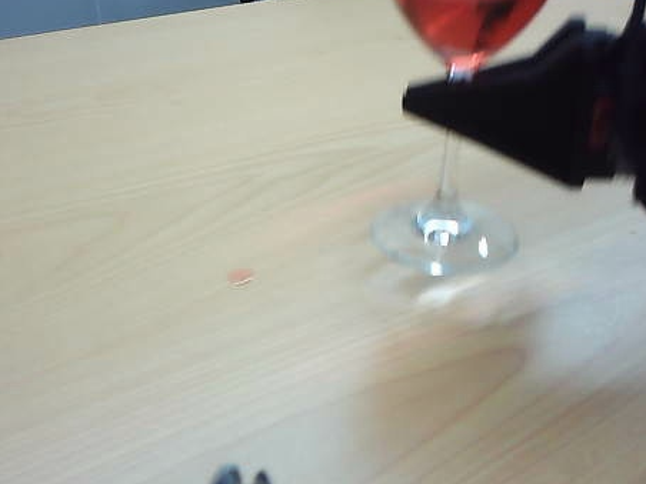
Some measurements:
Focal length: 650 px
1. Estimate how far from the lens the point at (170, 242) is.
~36.4 cm
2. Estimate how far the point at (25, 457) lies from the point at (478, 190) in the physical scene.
~29.6 cm
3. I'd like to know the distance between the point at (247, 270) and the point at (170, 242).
~5.2 cm
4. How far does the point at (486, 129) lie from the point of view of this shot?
~28.1 cm
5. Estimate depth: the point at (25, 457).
~24.7 cm
